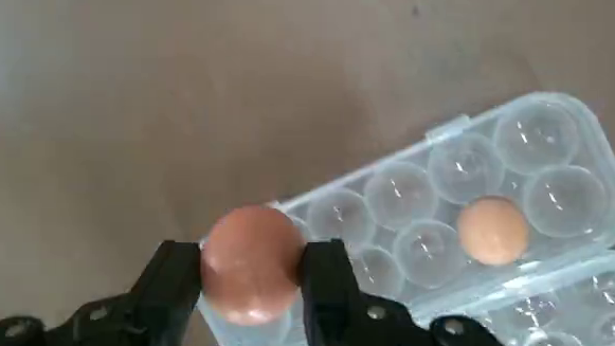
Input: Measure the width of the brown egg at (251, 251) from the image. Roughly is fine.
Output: About 3 cm.
